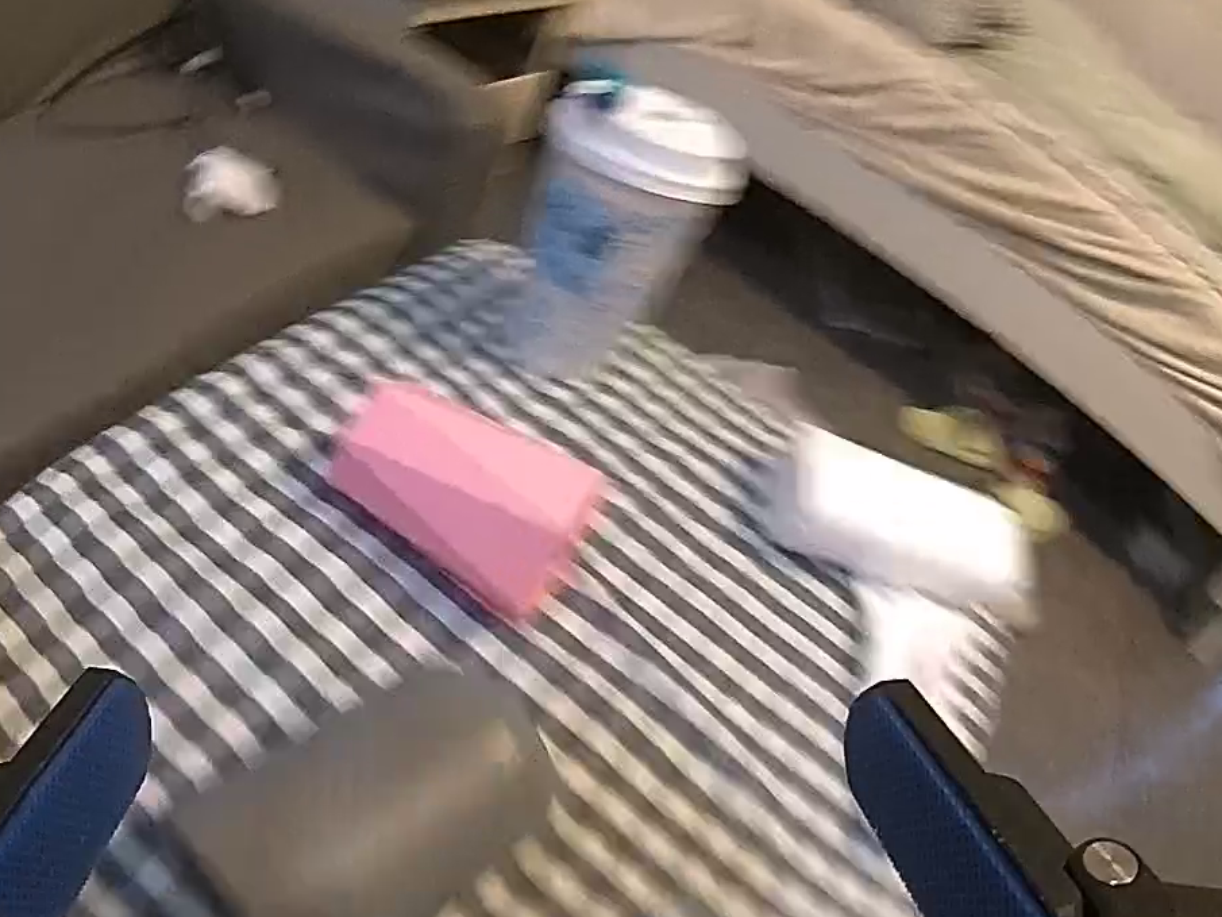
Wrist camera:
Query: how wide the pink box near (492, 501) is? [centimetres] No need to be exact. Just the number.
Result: 6
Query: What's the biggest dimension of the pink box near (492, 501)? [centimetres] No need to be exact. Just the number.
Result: 10
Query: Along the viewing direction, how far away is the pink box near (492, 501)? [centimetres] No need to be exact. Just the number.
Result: 30
